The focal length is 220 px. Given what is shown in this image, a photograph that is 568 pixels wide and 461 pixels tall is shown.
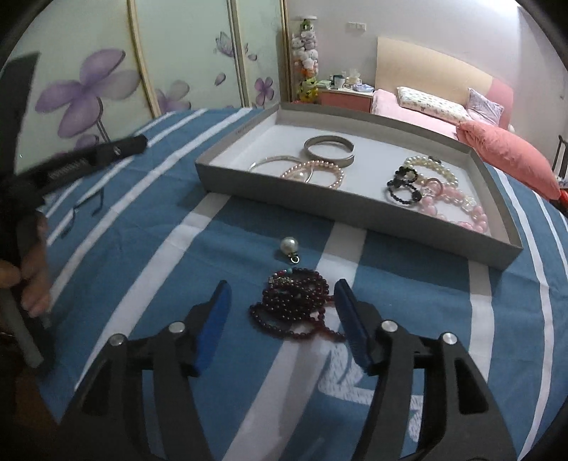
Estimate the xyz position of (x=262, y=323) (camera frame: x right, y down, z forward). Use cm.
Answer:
(-1.2, 5.6, 12.4)

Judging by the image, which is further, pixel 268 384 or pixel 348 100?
pixel 348 100

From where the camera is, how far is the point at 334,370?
10.3 centimetres

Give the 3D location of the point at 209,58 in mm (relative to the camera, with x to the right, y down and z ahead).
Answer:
(-433, -1017, 929)

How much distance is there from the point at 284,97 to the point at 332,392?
231.5cm

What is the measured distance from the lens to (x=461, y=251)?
135 mm

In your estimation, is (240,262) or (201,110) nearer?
(240,262)

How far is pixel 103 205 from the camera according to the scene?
0.732ft

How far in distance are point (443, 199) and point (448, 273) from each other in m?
0.092

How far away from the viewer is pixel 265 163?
23.9cm

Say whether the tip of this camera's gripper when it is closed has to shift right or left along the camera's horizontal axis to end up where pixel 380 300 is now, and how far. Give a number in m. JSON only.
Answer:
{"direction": "right", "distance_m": 0.063}

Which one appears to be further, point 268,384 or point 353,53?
point 353,53

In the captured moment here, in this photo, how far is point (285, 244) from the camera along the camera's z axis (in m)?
0.154

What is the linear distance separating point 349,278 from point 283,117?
11.02 inches

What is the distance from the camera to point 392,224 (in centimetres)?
15.1

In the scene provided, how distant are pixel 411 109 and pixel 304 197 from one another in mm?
1679

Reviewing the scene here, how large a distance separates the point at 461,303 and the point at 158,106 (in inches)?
43.90

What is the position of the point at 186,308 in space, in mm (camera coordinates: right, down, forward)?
(-66, 53, 132)

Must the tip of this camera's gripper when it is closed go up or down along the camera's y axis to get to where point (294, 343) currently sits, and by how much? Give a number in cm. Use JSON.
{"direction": "down", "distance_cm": 2.9}

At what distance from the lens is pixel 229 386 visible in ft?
0.324

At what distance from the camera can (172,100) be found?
84.7 centimetres

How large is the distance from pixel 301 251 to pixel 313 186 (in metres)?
0.049

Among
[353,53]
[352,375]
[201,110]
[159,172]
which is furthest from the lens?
[353,53]

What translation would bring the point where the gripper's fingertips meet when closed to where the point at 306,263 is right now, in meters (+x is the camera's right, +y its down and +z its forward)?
(0.015, -0.014, 0.023)

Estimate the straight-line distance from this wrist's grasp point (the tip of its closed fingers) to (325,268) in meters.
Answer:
0.035

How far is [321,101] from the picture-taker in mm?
1720

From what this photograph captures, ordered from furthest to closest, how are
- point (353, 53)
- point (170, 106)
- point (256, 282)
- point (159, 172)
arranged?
point (353, 53), point (170, 106), point (159, 172), point (256, 282)
